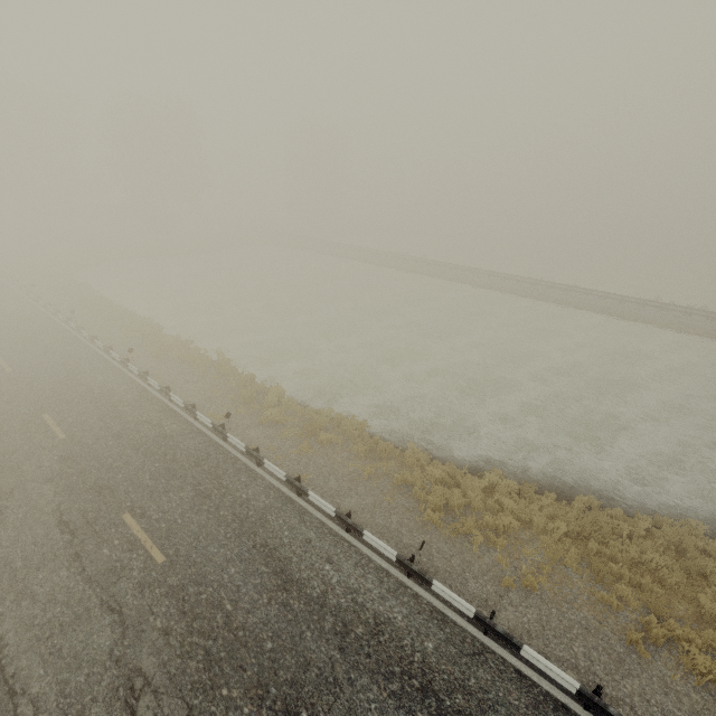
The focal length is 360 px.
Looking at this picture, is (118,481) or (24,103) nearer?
(118,481)

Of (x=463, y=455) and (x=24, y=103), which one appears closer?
(x=463, y=455)

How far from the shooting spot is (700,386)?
19734 mm

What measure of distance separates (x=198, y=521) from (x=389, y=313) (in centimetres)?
2190

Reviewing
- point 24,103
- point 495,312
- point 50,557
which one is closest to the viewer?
point 50,557

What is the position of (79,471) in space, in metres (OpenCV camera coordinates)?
(-9.06, 3.70, 11.67)

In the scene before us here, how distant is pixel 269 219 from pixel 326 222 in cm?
1908

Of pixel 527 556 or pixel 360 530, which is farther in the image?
pixel 527 556

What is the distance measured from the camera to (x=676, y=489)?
12.8m

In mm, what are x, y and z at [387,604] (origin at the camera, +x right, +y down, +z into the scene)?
(699, 5819, 8445)

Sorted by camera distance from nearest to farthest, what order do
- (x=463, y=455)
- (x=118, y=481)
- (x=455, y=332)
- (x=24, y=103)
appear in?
1. (x=118, y=481)
2. (x=463, y=455)
3. (x=455, y=332)
4. (x=24, y=103)

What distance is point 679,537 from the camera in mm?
10266

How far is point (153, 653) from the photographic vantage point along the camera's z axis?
7.38 metres

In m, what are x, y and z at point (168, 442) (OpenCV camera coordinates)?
(-6.96, 3.10, 13.14)

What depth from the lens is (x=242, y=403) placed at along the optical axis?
15.9 m

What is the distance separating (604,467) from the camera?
1370 centimetres

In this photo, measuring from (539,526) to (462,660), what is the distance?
4.67m
